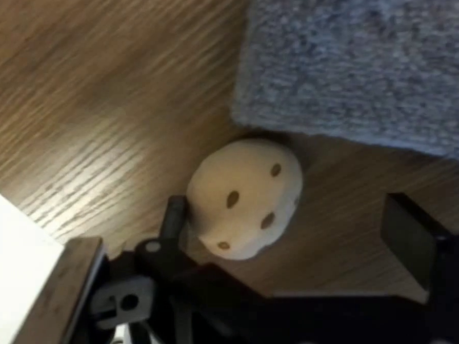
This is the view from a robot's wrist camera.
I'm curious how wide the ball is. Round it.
I'd put it at 0.04 meters.
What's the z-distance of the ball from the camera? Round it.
0.14 meters or so.
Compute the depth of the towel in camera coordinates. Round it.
0.12 meters, roughly.
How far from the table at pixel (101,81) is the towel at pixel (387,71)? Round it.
approx 0.11 meters
